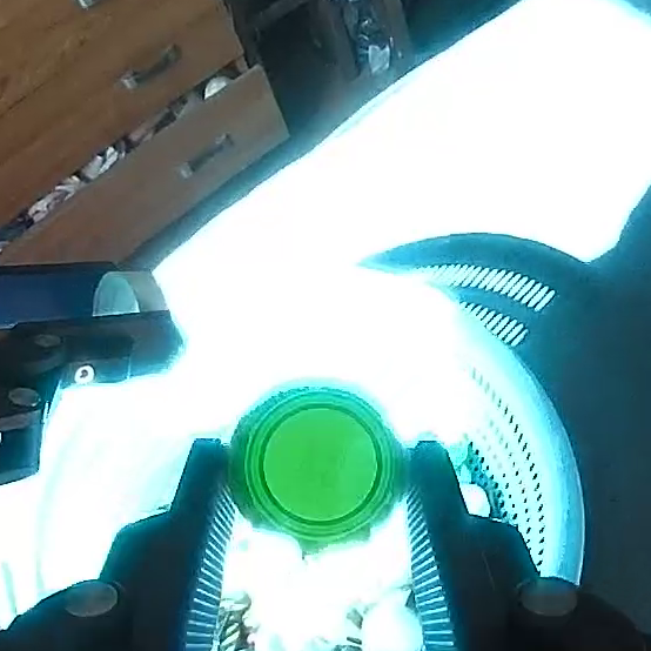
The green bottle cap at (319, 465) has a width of 27 millimeters.
